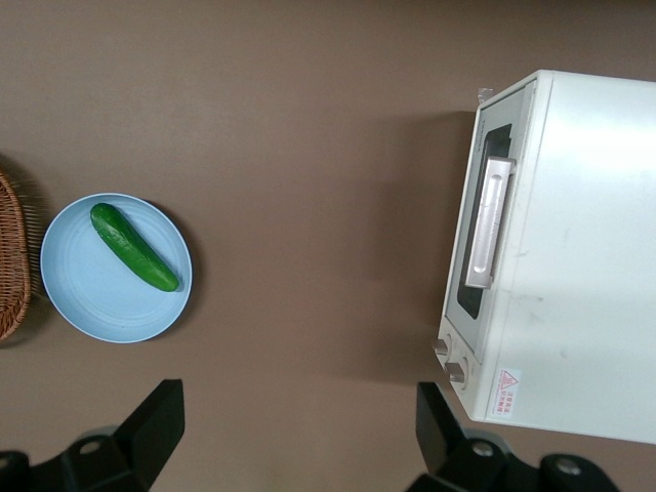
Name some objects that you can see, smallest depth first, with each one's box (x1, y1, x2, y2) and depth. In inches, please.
1. white toaster oven: [435, 71, 656, 444]; 15.5 in
2. green cucumber: [90, 203, 179, 292]; 21.6 in
3. brown wicker basket: [0, 171, 31, 341]; 23.1 in
4. light blue plate: [41, 194, 192, 343]; 23.6 in

